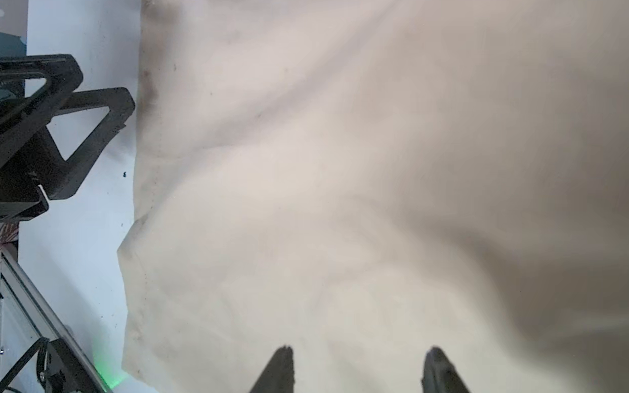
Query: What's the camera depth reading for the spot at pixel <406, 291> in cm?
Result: Around 14.4 cm
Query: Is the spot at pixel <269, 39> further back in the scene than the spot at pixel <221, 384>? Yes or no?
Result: No
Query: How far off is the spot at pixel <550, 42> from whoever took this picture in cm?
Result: Around 10.1 cm
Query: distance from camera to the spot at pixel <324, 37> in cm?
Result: Around 15.7 cm
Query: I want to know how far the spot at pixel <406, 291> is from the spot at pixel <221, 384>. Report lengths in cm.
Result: Around 15.4 cm
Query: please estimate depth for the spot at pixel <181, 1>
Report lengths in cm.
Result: Around 23.0 cm
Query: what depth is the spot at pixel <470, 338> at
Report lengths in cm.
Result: Around 13.1 cm
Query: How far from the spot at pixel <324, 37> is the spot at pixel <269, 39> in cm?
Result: Around 3.7 cm
